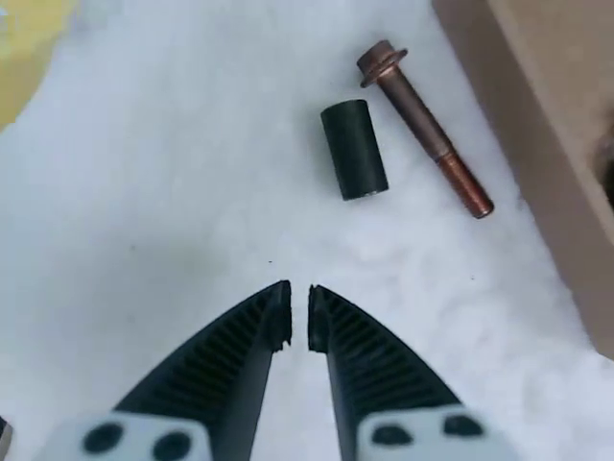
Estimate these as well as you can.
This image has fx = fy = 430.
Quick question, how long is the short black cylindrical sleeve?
0.035 m.
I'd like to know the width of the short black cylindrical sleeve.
0.018 m.
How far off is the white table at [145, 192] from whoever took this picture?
0.170 m.
